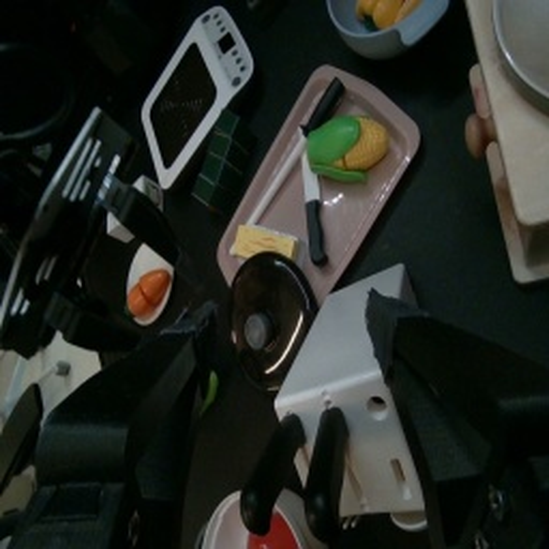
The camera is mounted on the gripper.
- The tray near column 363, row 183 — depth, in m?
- 0.338 m
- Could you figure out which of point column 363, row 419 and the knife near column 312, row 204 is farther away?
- The knife near column 312, row 204
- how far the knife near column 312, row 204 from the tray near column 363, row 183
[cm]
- 5.5 cm
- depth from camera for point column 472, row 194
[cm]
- 27.8 cm
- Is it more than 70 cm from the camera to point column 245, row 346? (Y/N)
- N
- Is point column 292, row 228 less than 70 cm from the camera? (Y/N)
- Y
